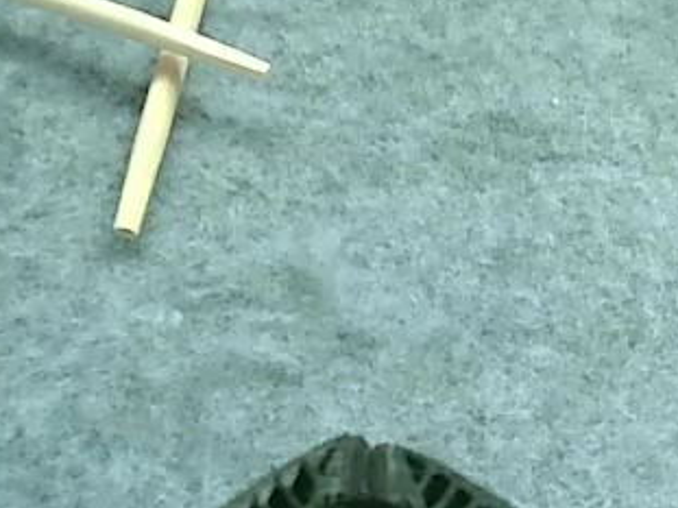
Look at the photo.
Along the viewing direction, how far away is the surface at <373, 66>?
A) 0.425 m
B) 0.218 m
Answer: B) 0.218 m
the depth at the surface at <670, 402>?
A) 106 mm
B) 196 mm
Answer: B) 196 mm
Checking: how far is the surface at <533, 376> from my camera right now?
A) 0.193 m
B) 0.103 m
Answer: A) 0.193 m
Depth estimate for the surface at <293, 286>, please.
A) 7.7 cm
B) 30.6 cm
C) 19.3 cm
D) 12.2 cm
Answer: C) 19.3 cm
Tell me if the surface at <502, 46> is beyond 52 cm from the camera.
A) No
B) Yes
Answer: A) No
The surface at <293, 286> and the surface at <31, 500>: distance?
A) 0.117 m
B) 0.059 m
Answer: B) 0.059 m
